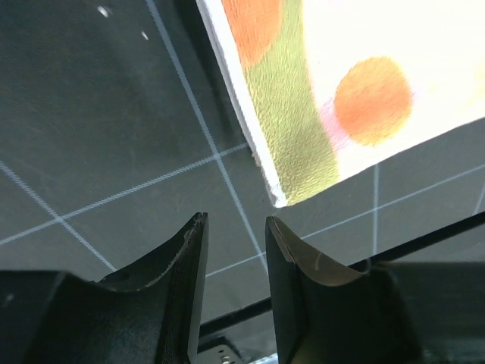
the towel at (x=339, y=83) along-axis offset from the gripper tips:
5.2 centimetres
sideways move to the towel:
Right by 5.2 centimetres
